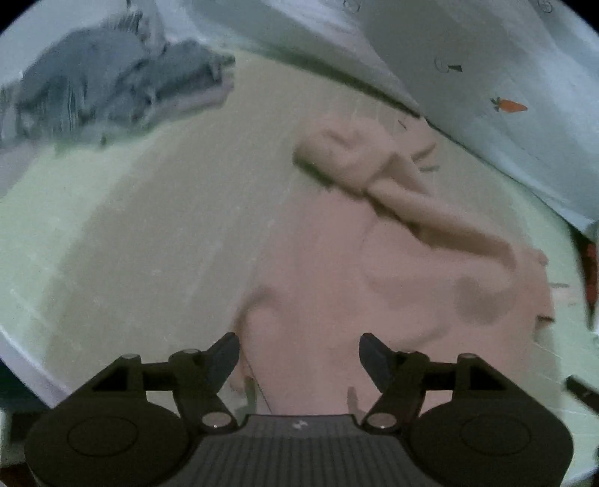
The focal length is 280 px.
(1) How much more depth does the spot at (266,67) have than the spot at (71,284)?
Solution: About 23.5 centimetres
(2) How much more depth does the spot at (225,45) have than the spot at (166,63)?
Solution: About 15.9 centimetres
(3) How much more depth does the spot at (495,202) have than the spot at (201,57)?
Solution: About 6.8 centimetres
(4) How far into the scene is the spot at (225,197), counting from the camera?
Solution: About 27.8 centimetres
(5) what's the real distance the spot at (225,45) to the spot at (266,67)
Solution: About 15.6 centimetres
